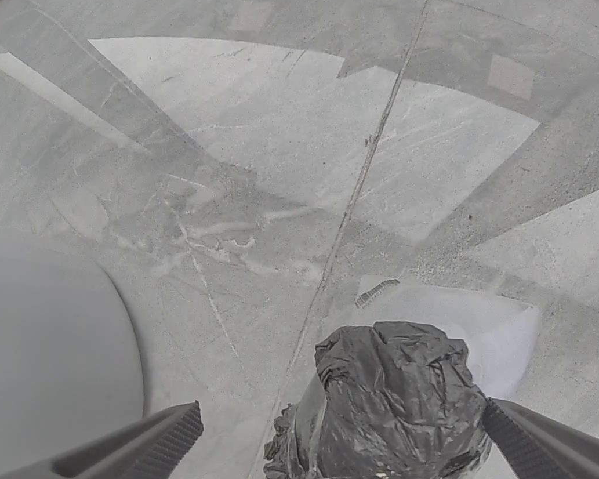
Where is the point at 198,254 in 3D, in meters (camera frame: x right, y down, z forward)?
(-0.065, 0.009, 0.189)

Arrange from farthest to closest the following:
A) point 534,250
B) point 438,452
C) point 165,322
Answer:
point 165,322
point 534,250
point 438,452

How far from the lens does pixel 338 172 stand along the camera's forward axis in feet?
0.58

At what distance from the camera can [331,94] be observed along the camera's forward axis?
7.33 inches

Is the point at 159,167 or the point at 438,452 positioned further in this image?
the point at 159,167

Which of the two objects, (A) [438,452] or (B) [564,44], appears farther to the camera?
(B) [564,44]

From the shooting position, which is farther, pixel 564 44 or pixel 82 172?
pixel 82 172

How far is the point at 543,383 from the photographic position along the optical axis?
12.7 cm

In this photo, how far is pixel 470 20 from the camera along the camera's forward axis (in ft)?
0.57

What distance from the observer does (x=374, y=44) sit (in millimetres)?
186

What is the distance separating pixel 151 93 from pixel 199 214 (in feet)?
0.40

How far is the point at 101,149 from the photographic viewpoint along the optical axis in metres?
0.23

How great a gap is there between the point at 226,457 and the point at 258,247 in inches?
5.32

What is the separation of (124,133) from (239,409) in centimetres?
22.1

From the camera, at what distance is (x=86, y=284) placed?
0.548 ft

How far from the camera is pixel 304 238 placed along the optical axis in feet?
0.57

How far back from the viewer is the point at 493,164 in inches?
6.10

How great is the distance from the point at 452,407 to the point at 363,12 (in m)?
0.25

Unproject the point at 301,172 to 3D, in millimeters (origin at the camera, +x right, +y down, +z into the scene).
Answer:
(1, -40, 181)

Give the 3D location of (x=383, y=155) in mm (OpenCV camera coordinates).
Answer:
(49, -50, 172)

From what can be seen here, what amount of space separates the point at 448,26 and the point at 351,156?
129 millimetres

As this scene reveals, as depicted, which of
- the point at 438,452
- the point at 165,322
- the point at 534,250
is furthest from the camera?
the point at 165,322

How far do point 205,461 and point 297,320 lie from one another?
0.12 m
